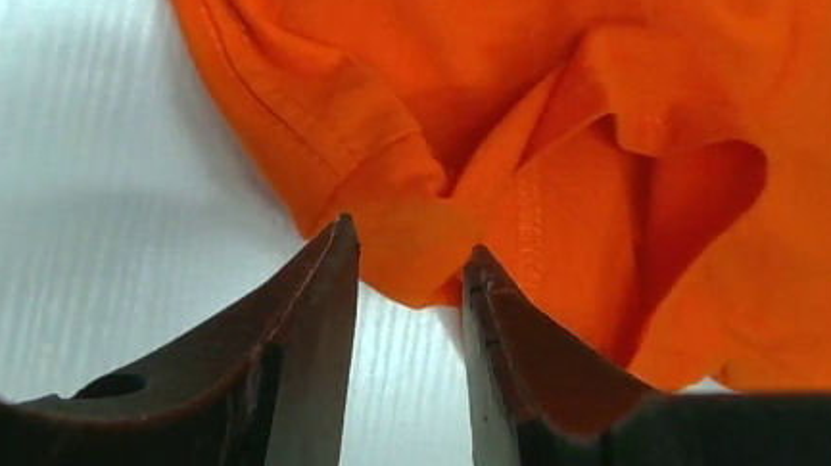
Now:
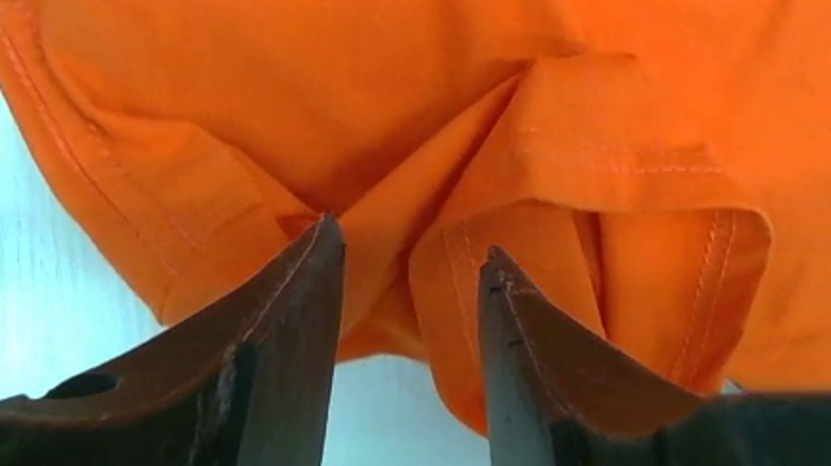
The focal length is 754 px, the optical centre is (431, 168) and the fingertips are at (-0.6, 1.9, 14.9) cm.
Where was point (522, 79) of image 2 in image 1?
[602, 44]
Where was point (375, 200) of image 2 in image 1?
[486, 143]
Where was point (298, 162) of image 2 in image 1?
[428, 99]
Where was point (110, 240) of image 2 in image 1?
[266, 151]
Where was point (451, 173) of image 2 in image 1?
[542, 122]
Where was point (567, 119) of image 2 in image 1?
[632, 83]
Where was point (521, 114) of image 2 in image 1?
[598, 74]
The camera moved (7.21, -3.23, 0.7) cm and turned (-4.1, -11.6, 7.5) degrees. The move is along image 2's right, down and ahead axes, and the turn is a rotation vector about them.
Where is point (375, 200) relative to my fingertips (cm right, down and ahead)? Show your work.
Same point in image 1: (486, 143)
Lens distortion: small
Without the rotation = (486, 143) rotated by (4.1, 11.6, -7.5) degrees = (637, 69)
Parallax in x = 637 - 375 = 262 px
Pixels from centre = 637 - 431 = 206 px
Depth = (focal length × move right - pixels from centre × move ahead) / parallax = (754 × 7.21 - 206 × 0.7) / 262 = (5436.34 - 144.2) / 262 = 5292.14 / 262 = 20.2 cm
Right of the camera = (x - centre x) × depth / focal length = (375 - 431) × 20.2 / 754 = -1.5 cm
Down from the camera = (y - centre y) × depth / focal length = (200 - 168) × 20.2 / 754 = 0.9 cm
Offset = (right, down, depth) - fingertips = (-1.5, 0.9, 20.2) - (-0.6, 1.9, 14.9) = (-0.9, -1.0, 5.3) cm
If I closed now, would that point be between the fingertips? no
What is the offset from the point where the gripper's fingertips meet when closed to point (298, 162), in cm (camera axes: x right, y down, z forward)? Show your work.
Same point in image 1: (428, 99)
Lens distortion: small
Without the rotation = (428, 99) rotated by (4.1, 11.6, -7.5) degrees = (570, 33)
Parallax in x = 570 - 298 = 272 px
Pixels from centre = 570 - 431 = 139 px
Depth = (focal length × move right - pixels from centre × move ahead) / parallax = (754 × 7.21 - 139 × 0.7) / 272 = (5436.34 - 97.3) / 272 = 5339.04 / 272 = 19.6 cm
Right of the camera = (x - centre x) × depth / focal length = (298 - 431) × 19.6 / 754 = -3.5 cm
Down from the camera = (y - centre y) × depth / focal length = (162 - 168) × 19.6 / 754 = -0.2 cm
Offset = (right, down, depth) - fingertips = (-3.5, -0.2, 19.6) - (-0.6, 1.9, 14.9) = (-2.9, -2.1, 4.7) cm
If I closed now, would that point be between the fingertips? no
